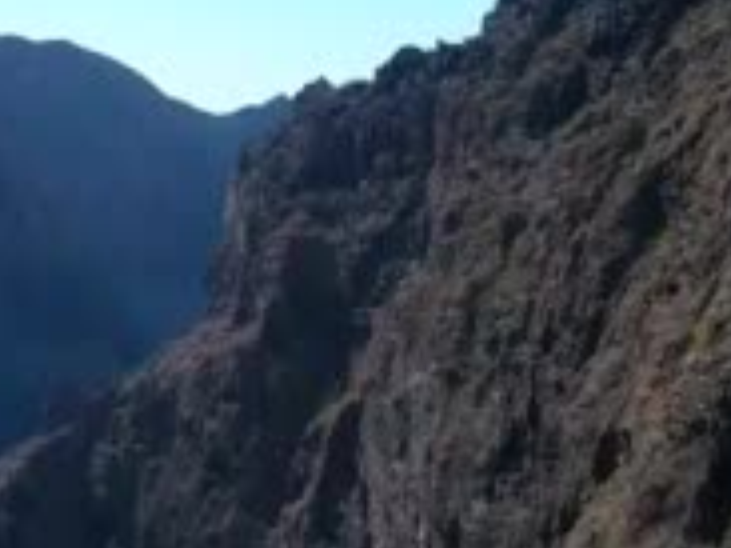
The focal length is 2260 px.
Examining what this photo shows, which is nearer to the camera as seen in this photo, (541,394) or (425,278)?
(541,394)

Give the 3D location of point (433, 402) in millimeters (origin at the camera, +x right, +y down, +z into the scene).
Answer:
(1873, 3569, 63556)

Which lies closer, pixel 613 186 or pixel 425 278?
pixel 613 186

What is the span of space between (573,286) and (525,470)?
14.8ft

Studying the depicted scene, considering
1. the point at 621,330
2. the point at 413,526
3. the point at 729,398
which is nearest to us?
the point at 729,398

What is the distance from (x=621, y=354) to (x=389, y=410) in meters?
20.5

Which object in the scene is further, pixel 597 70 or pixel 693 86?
pixel 597 70

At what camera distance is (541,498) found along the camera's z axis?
5110 cm

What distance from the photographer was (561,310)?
179ft

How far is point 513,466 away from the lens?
54.5 m

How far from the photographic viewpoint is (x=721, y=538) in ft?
132

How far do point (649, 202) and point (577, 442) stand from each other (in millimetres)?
6057

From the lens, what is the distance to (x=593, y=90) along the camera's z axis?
216 ft

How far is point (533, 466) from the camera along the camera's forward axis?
53.2 meters

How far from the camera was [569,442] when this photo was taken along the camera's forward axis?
50449 millimetres

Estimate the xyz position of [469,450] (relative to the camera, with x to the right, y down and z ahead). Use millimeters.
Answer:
(2596, 4437, 57563)

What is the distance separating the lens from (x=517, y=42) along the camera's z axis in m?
77.4

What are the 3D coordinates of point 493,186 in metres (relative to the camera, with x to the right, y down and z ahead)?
(3.84, -2.66, 69.38)

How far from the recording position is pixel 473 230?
68.0 meters

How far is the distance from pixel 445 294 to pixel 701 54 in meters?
13.2

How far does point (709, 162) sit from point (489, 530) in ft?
33.4

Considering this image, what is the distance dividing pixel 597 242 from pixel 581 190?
4.32 m

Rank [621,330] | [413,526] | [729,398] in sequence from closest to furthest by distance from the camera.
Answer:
[729,398], [621,330], [413,526]
